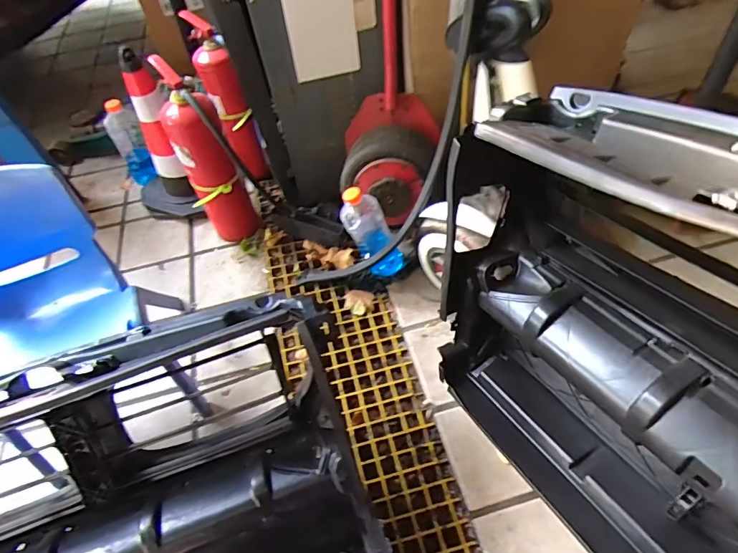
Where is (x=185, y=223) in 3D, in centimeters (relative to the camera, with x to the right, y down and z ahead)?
(-55.3, -15.9, 138.6)

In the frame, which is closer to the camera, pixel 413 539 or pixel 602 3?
pixel 413 539

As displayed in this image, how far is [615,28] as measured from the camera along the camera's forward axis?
1170 mm

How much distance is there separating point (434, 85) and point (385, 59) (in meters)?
0.131

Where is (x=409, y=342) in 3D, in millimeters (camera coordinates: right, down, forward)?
(99, 161, 1124)

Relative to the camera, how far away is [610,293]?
2.039 feet

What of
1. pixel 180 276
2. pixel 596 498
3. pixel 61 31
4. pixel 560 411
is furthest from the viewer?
pixel 61 31

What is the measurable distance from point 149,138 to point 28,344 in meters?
0.637

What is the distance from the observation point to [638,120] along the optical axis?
0.502 m

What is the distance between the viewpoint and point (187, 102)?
1.018 metres

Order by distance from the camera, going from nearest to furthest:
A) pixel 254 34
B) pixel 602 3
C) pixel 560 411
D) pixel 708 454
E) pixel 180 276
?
pixel 708 454 → pixel 560 411 → pixel 254 34 → pixel 602 3 → pixel 180 276

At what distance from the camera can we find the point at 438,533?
87.0 cm

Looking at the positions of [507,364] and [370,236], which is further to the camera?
[370,236]

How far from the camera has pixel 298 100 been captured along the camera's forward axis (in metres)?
1.134

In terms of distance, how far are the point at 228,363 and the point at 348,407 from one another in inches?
12.22

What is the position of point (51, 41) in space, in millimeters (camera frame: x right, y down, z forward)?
(-1453, -1073, 2098)

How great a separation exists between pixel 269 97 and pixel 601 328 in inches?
36.43

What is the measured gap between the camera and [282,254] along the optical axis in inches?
52.33

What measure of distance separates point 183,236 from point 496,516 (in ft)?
3.671

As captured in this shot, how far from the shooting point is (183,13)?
1.233 m

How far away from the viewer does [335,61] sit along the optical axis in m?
1.084

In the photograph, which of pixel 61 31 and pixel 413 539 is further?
pixel 61 31

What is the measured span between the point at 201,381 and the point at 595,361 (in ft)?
2.915
